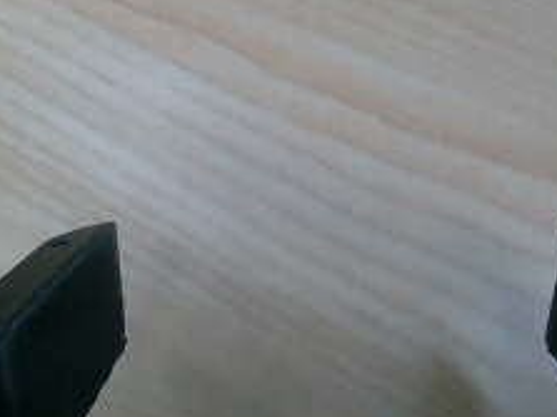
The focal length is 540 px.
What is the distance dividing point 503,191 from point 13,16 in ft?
0.48

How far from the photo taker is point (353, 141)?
0.14 metres

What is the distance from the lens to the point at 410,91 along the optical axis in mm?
152

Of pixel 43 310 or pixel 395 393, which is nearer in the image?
pixel 43 310

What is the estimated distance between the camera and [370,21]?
0.537 ft

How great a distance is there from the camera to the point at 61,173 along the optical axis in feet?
0.45

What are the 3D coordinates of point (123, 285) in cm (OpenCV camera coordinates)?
(-3.6, 1.8, 12.5)

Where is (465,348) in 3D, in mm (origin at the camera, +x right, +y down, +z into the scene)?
(42, 31, 119)

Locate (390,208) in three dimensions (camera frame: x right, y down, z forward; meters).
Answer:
(0.028, 0.000, 0.135)

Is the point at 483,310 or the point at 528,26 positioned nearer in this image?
the point at 483,310

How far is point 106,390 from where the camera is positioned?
114 millimetres

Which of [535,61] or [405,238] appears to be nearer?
[405,238]

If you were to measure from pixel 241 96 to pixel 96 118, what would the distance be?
3.9cm

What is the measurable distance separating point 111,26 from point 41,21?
2.1 cm

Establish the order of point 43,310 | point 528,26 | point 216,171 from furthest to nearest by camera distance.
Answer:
point 528,26 → point 216,171 → point 43,310

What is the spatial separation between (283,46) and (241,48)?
12 millimetres

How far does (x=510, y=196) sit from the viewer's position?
13.7 cm

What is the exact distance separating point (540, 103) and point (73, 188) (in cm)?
12.7

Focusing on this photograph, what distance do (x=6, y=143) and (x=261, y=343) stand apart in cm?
8.5

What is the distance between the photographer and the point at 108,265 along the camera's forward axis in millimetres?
90

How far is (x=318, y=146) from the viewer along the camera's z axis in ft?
0.47

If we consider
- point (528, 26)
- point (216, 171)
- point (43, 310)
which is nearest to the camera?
point (43, 310)

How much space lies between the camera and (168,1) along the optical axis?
6.56 inches
